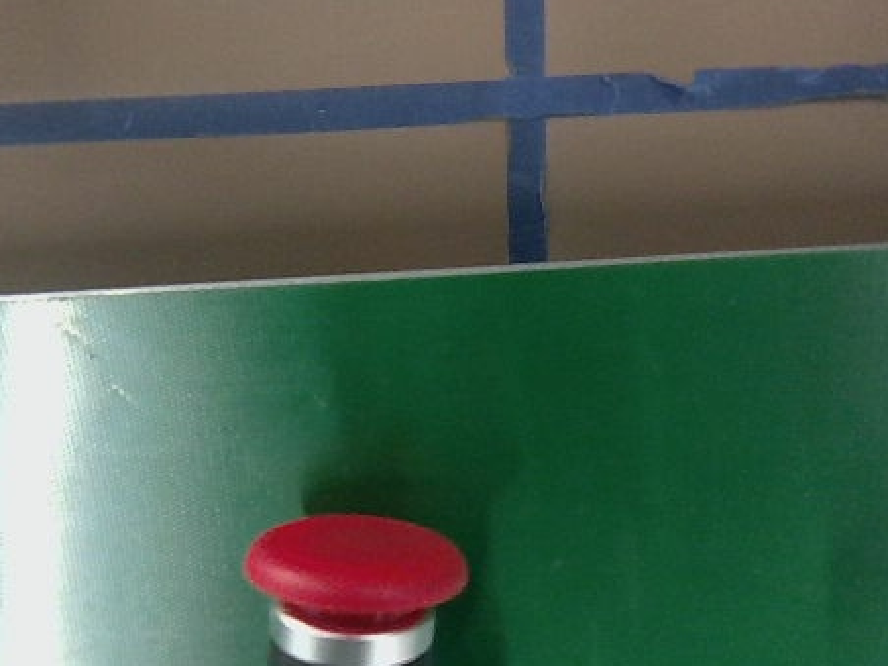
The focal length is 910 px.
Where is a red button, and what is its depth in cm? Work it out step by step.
Pixel: (352, 572)
Opposite edges: (246, 573), (466, 573)
Span in pixels = 466 - 246 = 220 px
Physical span ~ 3.9 cm
Distance = focal length * physical span / span in pixels = 910 * 3.9 / 220 = 16.1 cm
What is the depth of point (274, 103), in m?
0.231
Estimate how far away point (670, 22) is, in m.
0.227
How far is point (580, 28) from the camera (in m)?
0.227
